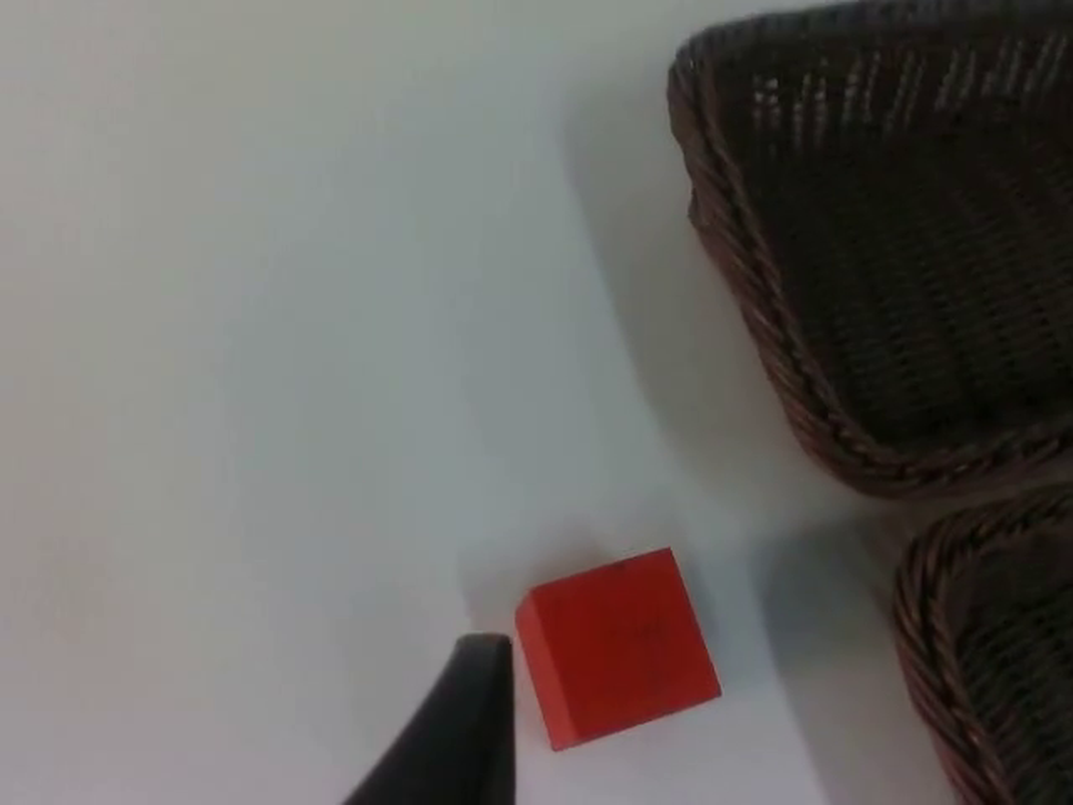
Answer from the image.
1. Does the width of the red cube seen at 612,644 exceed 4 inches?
no
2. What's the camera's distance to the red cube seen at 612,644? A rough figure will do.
about 12 inches
